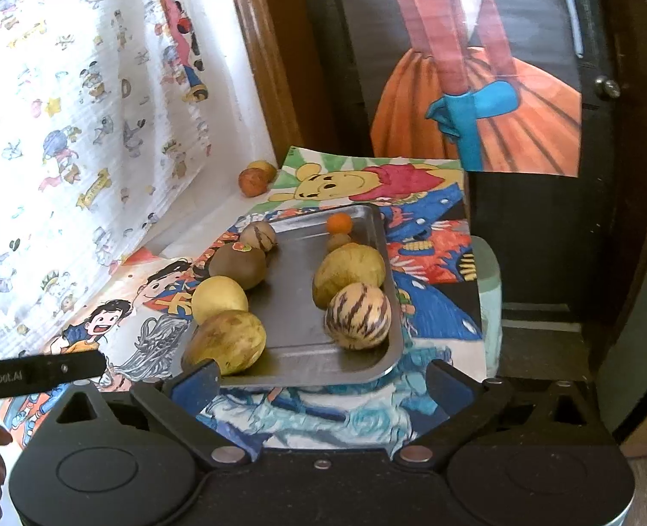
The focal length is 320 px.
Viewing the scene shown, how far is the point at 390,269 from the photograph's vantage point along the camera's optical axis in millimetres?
301

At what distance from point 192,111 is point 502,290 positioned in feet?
3.303

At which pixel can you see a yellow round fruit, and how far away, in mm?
[220, 300], 273 mm

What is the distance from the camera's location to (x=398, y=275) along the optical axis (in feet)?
1.025

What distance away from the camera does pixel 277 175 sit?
27.73 inches

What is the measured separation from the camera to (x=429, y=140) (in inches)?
30.30

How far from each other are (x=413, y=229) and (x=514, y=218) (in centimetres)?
61.4

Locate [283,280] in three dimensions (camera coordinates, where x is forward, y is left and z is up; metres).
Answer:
(0.354, 0.044, -0.019)

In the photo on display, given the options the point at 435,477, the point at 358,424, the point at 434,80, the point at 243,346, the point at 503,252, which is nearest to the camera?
the point at 435,477

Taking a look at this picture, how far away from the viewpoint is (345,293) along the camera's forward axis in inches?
9.03

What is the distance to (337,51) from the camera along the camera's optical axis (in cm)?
70.9

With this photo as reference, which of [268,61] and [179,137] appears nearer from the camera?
[179,137]

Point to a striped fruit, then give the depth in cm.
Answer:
(358,315), 21.6 cm

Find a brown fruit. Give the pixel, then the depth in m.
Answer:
(238, 266), 0.331 m

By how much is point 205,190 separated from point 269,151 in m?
0.190

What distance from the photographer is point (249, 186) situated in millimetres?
623

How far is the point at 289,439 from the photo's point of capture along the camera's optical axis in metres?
0.189

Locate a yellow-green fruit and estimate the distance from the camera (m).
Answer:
[348, 272], 0.263 m

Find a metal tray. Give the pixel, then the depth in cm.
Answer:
[302, 264], 37.4 cm

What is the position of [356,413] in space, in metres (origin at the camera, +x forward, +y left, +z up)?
(0.196, -0.022, -0.100)

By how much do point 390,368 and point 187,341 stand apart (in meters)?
0.191

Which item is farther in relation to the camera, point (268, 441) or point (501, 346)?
point (501, 346)

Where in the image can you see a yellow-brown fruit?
(229, 342)
